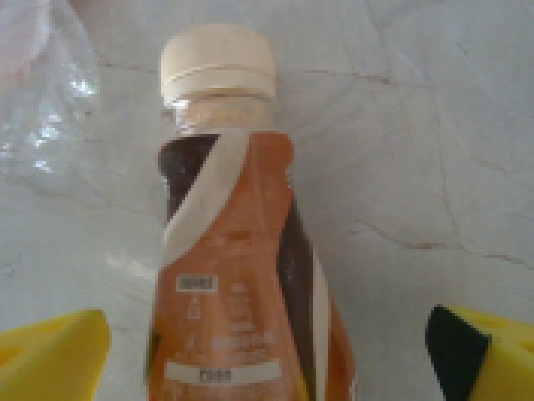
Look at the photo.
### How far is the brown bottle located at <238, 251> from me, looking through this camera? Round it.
Maybe 0.07 meters.

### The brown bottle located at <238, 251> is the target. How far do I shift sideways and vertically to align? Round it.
0.01 meters left and 0.03 meters up in the end effector's frame.

